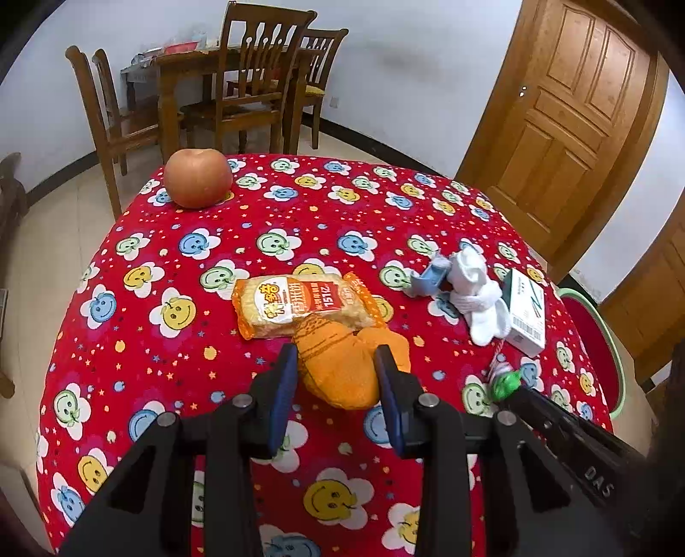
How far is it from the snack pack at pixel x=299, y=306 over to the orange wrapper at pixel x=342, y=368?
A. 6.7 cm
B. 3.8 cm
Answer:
A
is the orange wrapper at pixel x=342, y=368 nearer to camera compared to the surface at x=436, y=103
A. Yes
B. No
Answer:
A
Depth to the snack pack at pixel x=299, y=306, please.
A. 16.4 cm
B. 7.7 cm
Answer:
A
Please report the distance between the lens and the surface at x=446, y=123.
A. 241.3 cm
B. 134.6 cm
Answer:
B
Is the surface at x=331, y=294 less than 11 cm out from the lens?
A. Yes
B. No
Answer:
B
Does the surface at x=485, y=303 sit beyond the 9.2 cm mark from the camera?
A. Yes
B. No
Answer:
A
